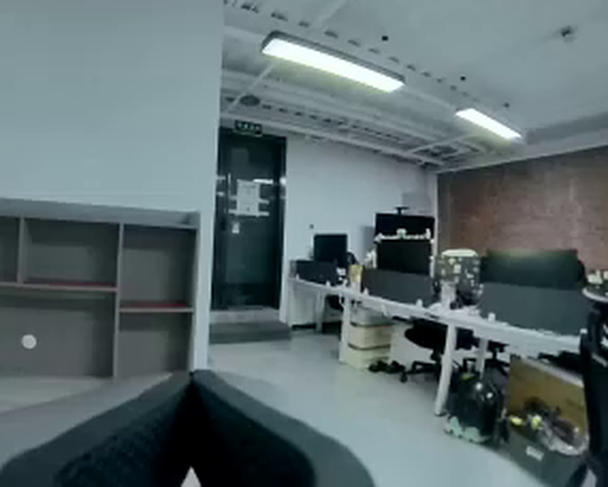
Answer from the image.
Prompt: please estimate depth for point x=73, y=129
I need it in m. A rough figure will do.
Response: About 0.86 m

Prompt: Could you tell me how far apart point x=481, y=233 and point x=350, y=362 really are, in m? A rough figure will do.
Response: About 2.69 m

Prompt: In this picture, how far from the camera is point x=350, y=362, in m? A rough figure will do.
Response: About 3.14 m

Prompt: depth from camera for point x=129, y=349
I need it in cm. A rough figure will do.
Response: About 92 cm

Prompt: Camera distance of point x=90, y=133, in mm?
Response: About 891 mm

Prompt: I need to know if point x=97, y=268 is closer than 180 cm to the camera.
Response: Yep

